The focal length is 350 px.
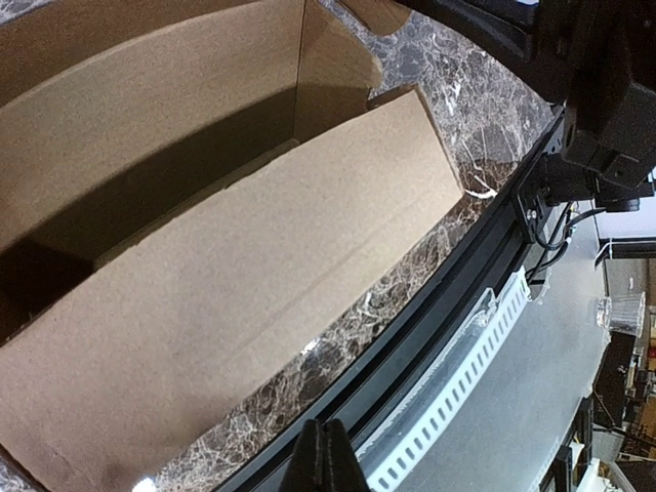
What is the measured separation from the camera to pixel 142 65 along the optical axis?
9.9 cm

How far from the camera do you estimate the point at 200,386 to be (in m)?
0.084

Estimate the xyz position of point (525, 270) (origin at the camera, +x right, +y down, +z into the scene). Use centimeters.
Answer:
(22.9, 2.5, 34.6)

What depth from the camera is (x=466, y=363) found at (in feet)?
0.924

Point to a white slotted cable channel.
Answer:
[461, 370]

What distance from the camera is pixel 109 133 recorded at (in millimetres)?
107

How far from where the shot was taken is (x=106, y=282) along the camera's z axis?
0.234 ft

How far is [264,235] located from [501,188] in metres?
0.310

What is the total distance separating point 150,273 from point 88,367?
2.9 centimetres

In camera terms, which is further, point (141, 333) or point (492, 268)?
point (492, 268)

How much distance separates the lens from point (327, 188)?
0.103 metres

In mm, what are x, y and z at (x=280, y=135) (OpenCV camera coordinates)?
(-21, -61, 185)

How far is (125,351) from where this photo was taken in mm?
74

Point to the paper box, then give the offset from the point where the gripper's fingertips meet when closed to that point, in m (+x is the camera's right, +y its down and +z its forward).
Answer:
(237, 257), offset (-0.024, -0.051, -0.003)

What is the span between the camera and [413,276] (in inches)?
9.80

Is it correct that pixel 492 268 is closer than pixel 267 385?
No

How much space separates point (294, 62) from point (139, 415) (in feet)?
0.500

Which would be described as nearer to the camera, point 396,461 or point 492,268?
point 396,461
